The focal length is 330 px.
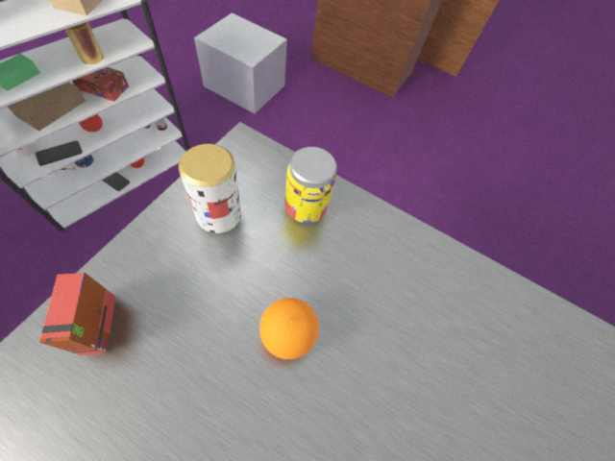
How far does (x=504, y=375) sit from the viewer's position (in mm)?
431

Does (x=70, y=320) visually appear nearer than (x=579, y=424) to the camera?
Yes

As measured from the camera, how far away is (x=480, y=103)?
219.4 cm

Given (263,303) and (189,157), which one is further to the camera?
(263,303)

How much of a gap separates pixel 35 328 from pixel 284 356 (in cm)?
30.6

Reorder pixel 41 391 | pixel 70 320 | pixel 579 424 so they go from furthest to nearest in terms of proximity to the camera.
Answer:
pixel 579 424
pixel 41 391
pixel 70 320

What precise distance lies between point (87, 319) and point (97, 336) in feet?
0.102

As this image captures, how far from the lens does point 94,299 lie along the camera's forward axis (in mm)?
371

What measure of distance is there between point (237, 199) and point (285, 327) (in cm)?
18.7

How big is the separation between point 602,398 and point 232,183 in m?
0.555

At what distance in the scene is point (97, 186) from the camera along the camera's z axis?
1566 mm

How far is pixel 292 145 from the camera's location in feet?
6.018

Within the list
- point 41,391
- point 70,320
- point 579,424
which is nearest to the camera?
point 70,320

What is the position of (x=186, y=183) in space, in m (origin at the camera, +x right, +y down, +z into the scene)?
(-0.143, -0.055, 0.390)

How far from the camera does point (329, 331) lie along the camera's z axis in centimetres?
43.4

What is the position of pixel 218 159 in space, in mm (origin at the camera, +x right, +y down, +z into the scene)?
(-108, -85, 398)

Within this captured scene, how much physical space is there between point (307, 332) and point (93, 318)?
239mm

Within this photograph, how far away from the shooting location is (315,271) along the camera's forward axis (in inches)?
18.64

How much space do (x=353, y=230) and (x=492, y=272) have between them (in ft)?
0.727

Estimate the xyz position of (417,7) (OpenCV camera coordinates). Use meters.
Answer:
(0.558, -1.133, 1.670)

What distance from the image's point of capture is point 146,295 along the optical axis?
432mm

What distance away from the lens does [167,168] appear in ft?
5.454

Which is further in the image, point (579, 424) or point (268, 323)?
point (579, 424)
